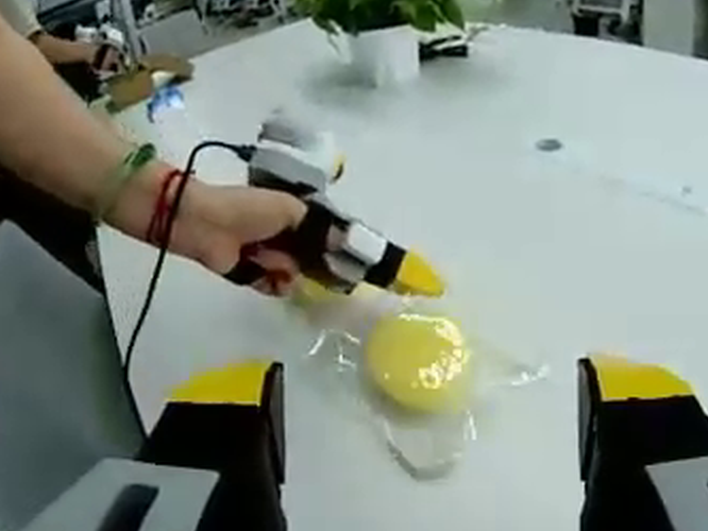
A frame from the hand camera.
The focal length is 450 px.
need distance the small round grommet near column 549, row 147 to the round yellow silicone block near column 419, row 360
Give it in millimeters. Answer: I'd say 410 mm.
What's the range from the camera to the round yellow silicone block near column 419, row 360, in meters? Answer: The depth is 0.322 m.
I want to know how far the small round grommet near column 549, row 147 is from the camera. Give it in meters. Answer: Around 0.573 m.
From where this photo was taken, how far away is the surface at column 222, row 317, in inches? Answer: It's roughly 18.2 in from the lens.
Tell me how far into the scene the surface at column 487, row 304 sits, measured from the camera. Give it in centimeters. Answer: It's about 39.5 cm away.
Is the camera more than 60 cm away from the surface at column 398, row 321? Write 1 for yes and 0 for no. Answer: 0
